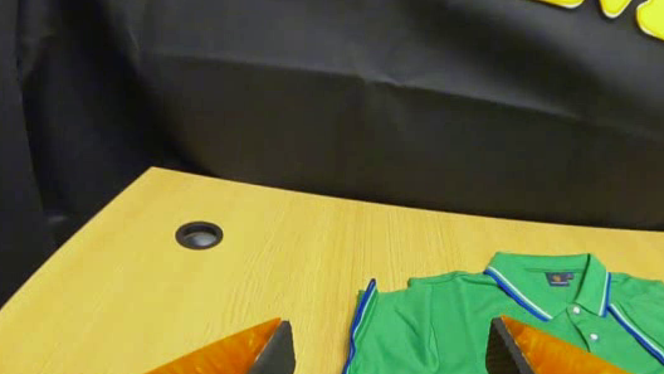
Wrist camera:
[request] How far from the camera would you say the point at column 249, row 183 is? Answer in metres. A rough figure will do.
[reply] It's roughly 0.47 metres from the lens.
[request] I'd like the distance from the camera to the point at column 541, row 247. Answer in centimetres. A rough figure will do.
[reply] I'd say 38 centimetres.
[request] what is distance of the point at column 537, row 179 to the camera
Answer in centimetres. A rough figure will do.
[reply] Estimated at 43 centimetres.
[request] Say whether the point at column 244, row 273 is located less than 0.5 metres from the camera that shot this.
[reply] yes
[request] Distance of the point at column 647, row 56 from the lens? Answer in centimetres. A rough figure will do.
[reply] Close to 33 centimetres.
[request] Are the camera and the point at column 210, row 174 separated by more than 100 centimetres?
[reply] no
